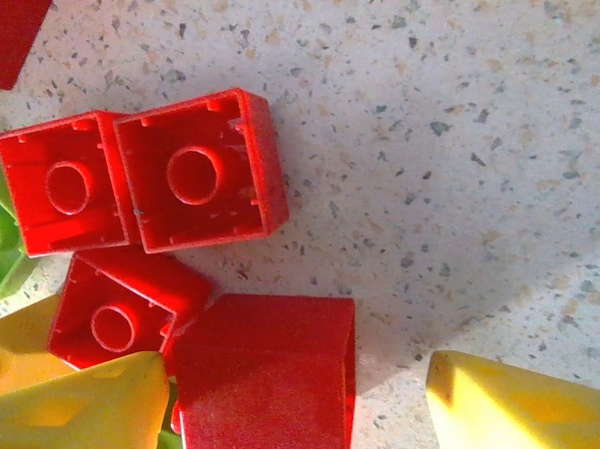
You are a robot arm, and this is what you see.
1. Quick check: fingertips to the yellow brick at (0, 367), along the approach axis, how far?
Roughly 0.7 cm ahead of the tips.
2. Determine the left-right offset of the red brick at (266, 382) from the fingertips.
Maybe 0.7 cm left.
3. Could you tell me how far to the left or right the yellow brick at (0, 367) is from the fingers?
About 7.9 cm left.
